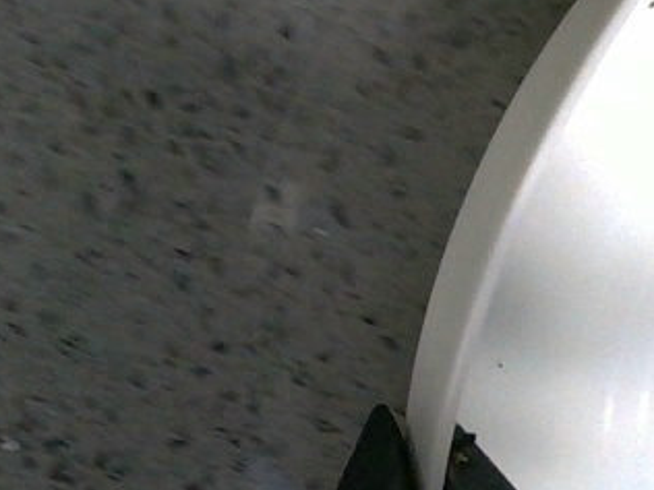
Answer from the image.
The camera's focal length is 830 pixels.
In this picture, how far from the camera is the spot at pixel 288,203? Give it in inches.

4 in

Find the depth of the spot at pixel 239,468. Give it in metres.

0.12 m

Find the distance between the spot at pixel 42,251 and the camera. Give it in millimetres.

101 mm

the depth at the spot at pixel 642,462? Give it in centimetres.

12 cm

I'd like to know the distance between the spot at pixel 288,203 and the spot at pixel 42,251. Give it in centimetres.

3 cm

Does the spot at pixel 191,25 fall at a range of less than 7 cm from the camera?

nope

